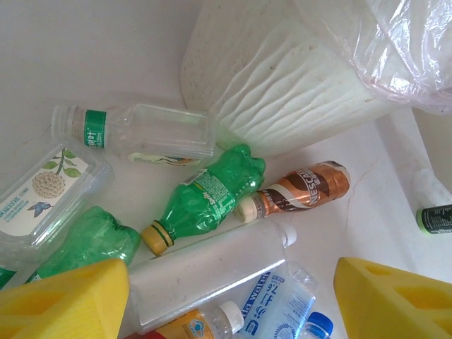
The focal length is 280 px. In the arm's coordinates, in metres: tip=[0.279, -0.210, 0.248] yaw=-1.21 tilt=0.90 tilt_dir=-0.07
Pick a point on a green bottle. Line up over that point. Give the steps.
Green bottle: pixel (201, 201)
Spot straight below the gripper: (135, 271)
Gap right in the image ≈ 0.057 m
Gap up in the image ≈ 0.066 m
Image right, in the arm's axes = (cos(yaw), sin(yaw)) = (cos(-1.21), sin(-1.21)) = (0.353, -0.936)
Image up, in the arm's axes = (-sin(yaw), cos(yaw)) = (0.936, 0.353)
Move = gap right · image right + gap up · image up = 0.057 · (0.353, -0.936) + 0.066 · (0.936, 0.353) = (0.082, -0.030) m
New position = tip + move = (0.279, -0.210) + (0.082, -0.030) = (0.361, -0.240) m
Distance to move = √(0.082² + (-0.030)²) = 0.087 m
Lined up before the move (within 0.02 m)? 0.087 ≥ 0.02, so no
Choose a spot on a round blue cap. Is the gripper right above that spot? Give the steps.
Round blue cap: pixel (316, 318)
Spot straight below the gripper: (135, 271)
Gap right in the image ≈ 0.228 m
Gap up in the image ≈ -0.058 m
Image right, in the arm's axes = (cos(yaw), sin(yaw)) = (cos(-1.21), sin(-1.21)) = (0.353, -0.936)
Image up, in the arm's axes = (-sin(yaw), cos(yaw)) = (0.936, 0.353)
Move = gap right · image right + gap up · image up = 0.228 · (0.353, -0.936) + (-0.058) · (0.936, 0.353) = (0.026, -0.234) m
New position = tip + move = (0.279, -0.210) + (0.026, -0.234) = (0.305, -0.444) m
Distance to move = √(0.026² + (-0.234)²) = 0.235 m
Lined up (within 0.02 m)? 0.235 ≥ 0.02, so no
